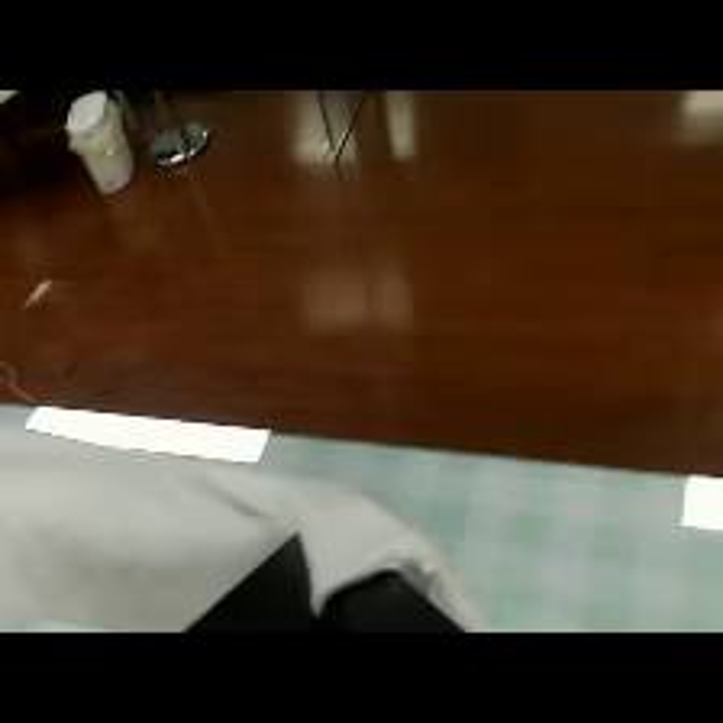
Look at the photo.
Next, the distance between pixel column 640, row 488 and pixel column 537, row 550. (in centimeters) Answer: 11.1 cm
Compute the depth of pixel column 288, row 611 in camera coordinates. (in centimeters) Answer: 13.9 cm
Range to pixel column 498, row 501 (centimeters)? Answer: 70.7 cm
